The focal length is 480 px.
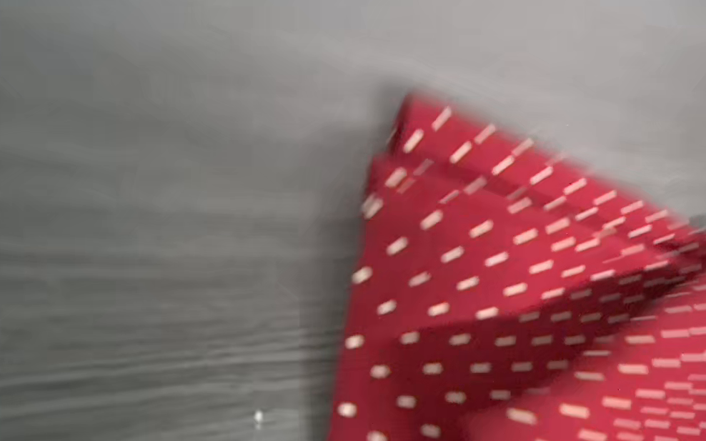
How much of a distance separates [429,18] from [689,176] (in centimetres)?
16.4

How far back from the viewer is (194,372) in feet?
0.45

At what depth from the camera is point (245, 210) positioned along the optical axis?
150mm

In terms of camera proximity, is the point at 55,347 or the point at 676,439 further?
the point at 676,439

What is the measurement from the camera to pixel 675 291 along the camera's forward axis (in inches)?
6.90

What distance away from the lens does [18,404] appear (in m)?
0.13

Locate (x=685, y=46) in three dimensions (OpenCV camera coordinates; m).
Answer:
(0.199, -0.100, 0.246)

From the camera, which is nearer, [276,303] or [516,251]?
[276,303]

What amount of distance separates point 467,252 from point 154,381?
9.2 centimetres

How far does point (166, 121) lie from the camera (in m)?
0.15

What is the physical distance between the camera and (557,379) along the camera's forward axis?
0.15 metres

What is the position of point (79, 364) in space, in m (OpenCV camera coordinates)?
(-0.058, 0.030, 0.132)

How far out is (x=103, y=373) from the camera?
0.13 meters

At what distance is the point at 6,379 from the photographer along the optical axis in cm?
12.9

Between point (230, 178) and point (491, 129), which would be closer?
point (230, 178)

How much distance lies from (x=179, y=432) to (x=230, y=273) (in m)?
0.04

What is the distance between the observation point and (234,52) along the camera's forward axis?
0.519 feet

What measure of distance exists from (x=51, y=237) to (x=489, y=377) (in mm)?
122

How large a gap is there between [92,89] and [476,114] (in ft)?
0.38

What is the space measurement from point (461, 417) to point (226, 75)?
0.12 meters

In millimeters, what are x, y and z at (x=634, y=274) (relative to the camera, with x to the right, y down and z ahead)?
(120, 22, 182)
